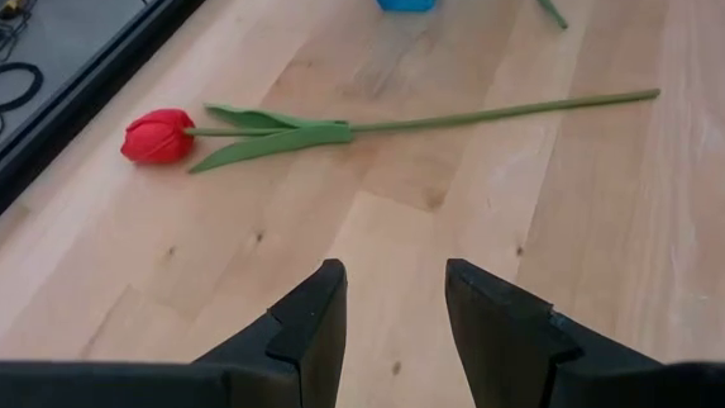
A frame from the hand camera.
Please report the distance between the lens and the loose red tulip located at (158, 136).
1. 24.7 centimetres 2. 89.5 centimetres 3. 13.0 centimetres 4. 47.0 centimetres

1.

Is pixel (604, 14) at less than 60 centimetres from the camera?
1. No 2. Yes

2.

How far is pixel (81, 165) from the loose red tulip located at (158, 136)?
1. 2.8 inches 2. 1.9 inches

1.

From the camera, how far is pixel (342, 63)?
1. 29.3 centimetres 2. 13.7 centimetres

1.

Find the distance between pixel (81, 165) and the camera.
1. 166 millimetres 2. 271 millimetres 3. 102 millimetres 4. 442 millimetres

2.

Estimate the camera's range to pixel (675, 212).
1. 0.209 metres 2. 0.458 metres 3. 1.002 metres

1.

